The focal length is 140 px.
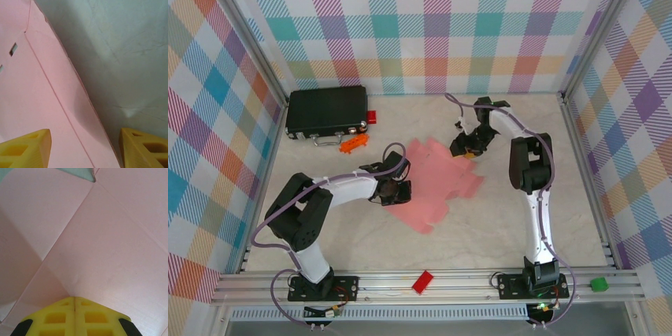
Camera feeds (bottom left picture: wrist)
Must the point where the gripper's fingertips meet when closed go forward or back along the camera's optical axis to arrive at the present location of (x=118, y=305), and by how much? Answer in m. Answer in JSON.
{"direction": "forward", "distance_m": 0.019}

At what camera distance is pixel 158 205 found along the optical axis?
0.339ft

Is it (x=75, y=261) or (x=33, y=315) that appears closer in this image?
(x=33, y=315)

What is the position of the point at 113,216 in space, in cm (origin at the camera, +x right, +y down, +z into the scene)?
(1.9, -2.3, 9.2)

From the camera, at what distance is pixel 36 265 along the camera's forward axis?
8.0cm

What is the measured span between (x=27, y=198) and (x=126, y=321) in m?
0.08

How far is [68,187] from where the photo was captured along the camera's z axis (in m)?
0.08

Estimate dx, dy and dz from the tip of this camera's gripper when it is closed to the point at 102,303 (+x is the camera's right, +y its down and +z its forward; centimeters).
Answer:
(2.0, 0.4, 1.3)

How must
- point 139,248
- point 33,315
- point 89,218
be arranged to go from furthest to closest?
1. point 139,248
2. point 89,218
3. point 33,315

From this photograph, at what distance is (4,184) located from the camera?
65mm

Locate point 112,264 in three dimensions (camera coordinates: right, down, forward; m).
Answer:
(0.020, 0.009, 0.100)

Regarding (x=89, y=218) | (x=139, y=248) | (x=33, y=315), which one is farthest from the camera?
(x=139, y=248)

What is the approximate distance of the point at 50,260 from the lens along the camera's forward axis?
0.08m

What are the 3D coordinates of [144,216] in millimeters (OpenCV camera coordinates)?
(43, -25, 101)

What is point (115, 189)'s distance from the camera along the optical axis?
88mm

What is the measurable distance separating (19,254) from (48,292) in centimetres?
3.0

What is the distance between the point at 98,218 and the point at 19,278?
0.06 meters

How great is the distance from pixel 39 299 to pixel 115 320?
48 mm

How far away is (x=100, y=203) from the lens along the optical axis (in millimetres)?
86

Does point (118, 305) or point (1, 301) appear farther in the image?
point (118, 305)

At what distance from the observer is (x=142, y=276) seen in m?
0.11

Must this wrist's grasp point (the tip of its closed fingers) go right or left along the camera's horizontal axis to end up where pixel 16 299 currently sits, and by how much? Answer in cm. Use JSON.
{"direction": "left", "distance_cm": 3.5}

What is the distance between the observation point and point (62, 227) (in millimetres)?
81

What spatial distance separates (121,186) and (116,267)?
0.05 metres

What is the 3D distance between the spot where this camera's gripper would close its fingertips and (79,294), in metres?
0.008

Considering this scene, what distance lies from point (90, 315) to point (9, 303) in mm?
48

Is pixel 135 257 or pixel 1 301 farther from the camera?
pixel 135 257
